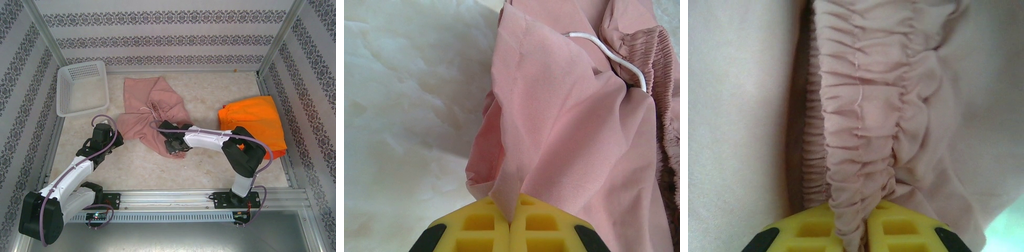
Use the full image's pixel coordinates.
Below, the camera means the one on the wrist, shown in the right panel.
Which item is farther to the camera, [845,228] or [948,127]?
[948,127]

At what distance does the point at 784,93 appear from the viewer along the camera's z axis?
0.279ft

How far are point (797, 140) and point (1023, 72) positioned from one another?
11.2 centimetres

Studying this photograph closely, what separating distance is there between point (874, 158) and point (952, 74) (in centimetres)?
5.6

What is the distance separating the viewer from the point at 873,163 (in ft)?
0.25

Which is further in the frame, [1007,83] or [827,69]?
[1007,83]

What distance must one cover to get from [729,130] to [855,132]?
5.3 cm

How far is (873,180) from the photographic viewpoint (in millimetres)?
76

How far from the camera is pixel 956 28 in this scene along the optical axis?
91 mm

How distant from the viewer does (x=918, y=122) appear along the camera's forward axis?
8.7 cm

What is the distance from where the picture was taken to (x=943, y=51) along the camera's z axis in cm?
9.1

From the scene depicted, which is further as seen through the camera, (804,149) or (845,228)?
(804,149)

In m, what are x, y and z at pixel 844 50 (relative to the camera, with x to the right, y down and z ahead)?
(-0.004, -0.028, 0.075)

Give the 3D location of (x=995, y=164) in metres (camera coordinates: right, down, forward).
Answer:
(0.071, 0.019, 0.104)

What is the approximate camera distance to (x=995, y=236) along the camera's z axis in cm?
11.5

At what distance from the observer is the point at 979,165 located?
10.4cm

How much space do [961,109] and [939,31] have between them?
0.04 m

